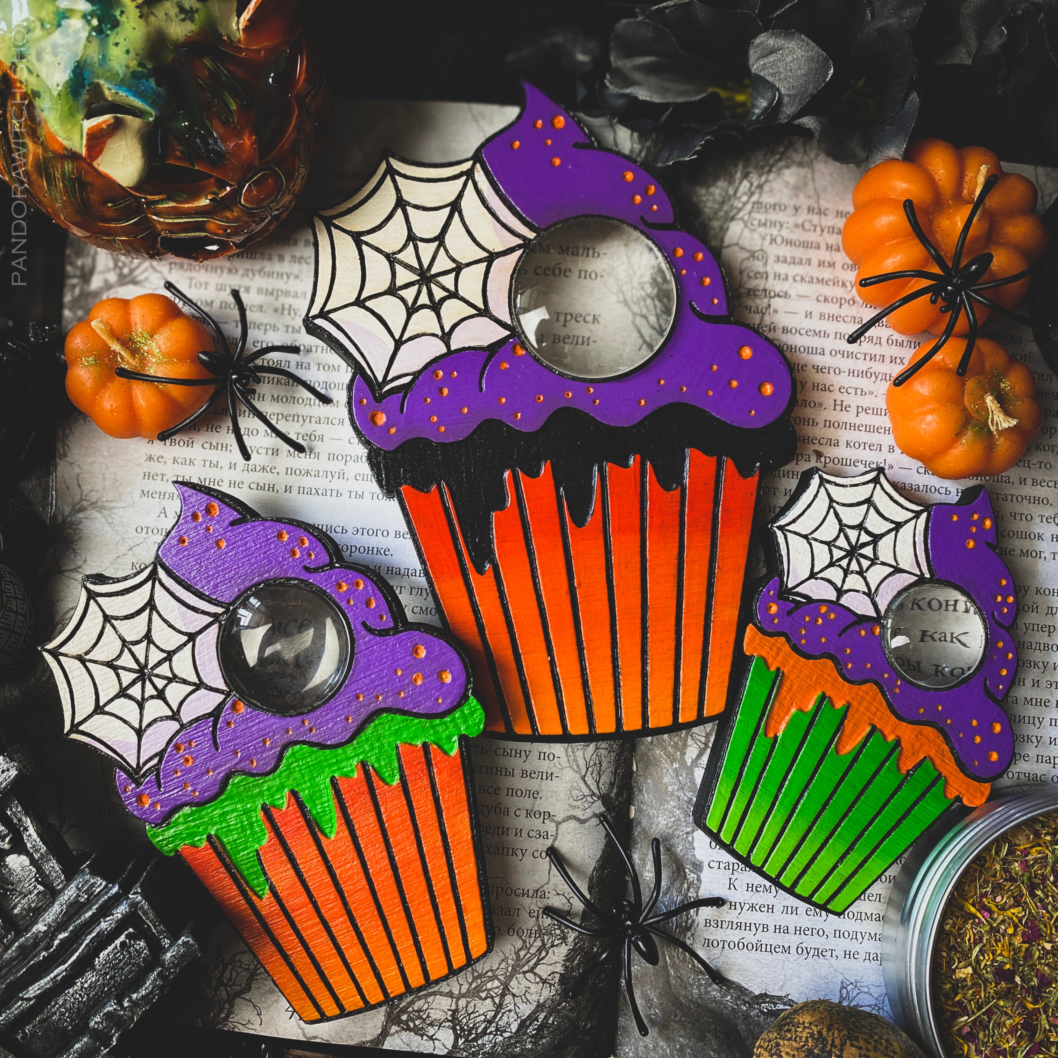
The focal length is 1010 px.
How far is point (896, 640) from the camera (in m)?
0.200
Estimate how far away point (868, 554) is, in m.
0.197
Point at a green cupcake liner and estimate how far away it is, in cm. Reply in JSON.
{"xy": [813, 799], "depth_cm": 19.8}
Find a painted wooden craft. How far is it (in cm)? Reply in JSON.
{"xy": [559, 419], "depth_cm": 19.5}
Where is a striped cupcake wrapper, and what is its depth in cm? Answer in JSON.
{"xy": [598, 598], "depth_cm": 19.7}
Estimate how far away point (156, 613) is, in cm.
18.8
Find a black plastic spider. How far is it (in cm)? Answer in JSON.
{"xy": [946, 287], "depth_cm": 18.6}
